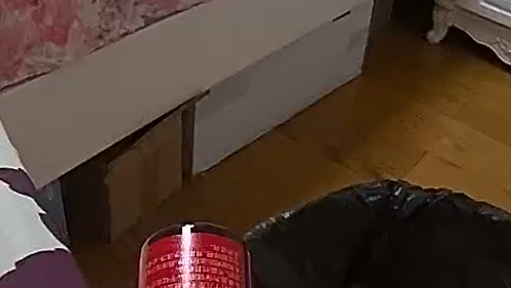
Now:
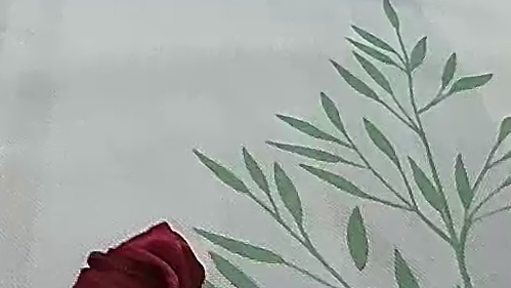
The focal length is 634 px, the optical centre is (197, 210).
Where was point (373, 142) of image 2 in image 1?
out of view
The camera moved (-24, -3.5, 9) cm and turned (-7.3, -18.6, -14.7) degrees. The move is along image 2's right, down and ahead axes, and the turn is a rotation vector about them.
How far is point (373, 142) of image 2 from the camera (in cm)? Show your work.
In image 1: out of view, so can't triangulate
Estimated depth ≈ 17.5 cm
